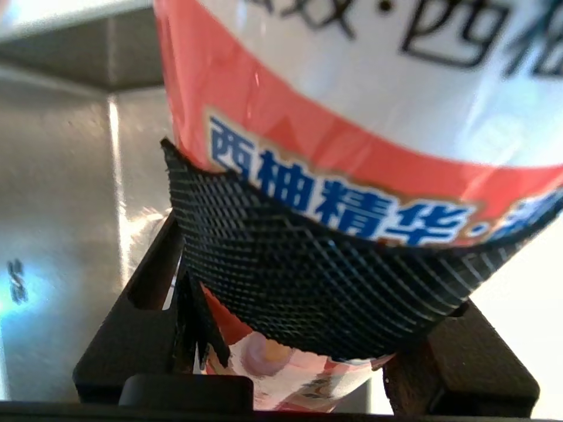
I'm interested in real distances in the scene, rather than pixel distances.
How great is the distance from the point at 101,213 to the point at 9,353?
20.6 centimetres

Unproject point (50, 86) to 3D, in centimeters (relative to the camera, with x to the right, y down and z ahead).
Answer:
(-27.9, -15.1, 43.4)

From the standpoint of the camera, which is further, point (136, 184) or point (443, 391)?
point (136, 184)

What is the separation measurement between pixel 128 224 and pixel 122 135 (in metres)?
0.13

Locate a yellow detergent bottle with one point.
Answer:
[387,105]

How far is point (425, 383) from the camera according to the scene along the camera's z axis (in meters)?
0.08

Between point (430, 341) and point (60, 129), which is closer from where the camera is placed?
point (430, 341)

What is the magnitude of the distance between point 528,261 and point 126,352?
8.70 inches

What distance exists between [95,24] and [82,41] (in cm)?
4.6

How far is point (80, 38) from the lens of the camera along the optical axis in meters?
0.33

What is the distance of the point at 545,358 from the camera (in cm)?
22.2

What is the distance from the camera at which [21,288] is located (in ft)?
1.35

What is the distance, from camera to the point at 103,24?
29.8 cm

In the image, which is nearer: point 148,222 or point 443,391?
point 443,391

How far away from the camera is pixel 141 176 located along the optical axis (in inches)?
21.06

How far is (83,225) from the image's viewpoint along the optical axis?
0.49 meters

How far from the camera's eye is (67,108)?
0.46 m

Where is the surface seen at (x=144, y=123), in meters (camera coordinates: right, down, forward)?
(-0.193, -0.123, 0.521)
